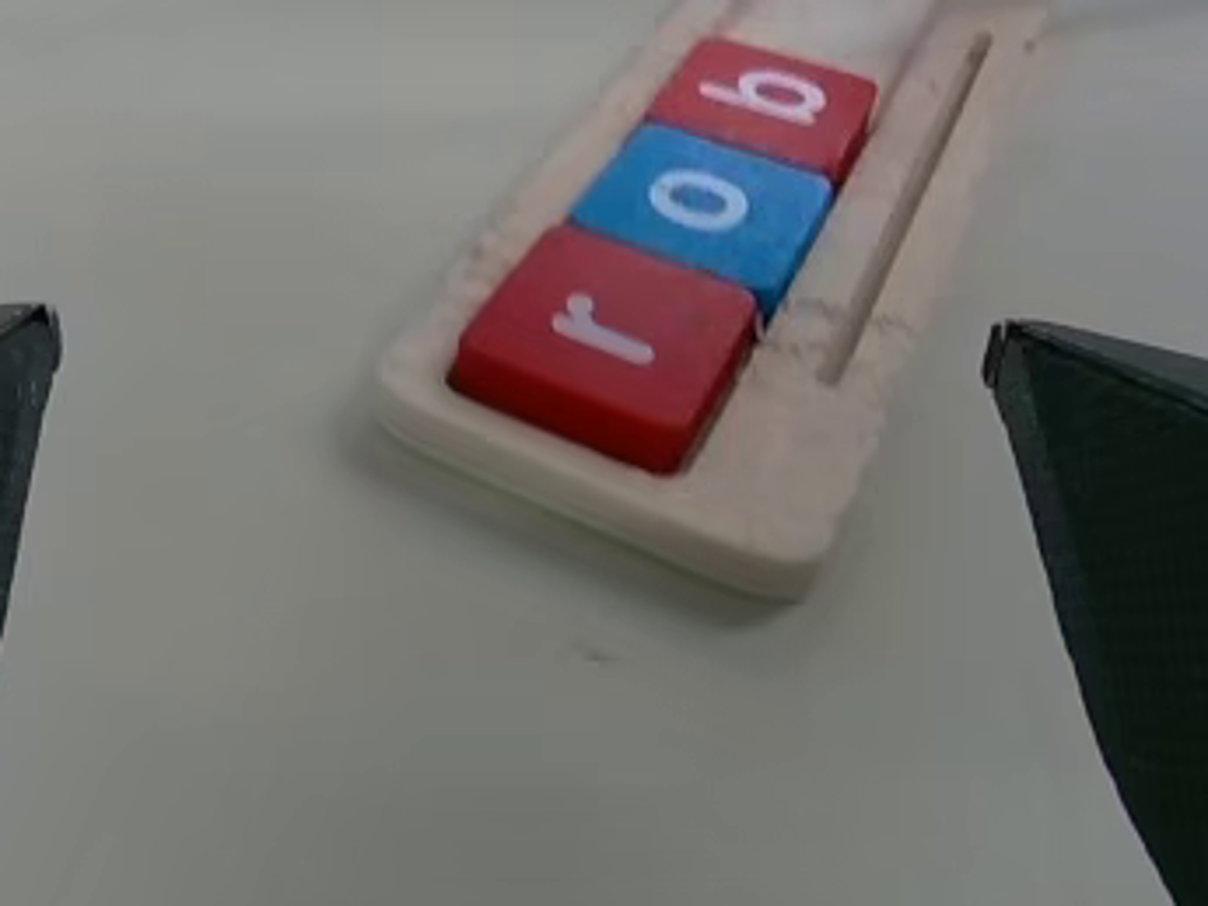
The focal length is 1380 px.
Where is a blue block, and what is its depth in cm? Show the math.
Pixel: (730, 215)
Endpoints: (613, 159), (805, 251)
Apparent size = sqrt((805 - 613)^2 + (251 - 159)^2) = 213 px
Actual size: about 3.3 cm
Depth = focal length * actual size / apparent size = 1380 * 3.3 / 213 = 21.4 cm
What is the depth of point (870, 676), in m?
0.15
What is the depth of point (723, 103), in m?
0.23
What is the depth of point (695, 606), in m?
0.16
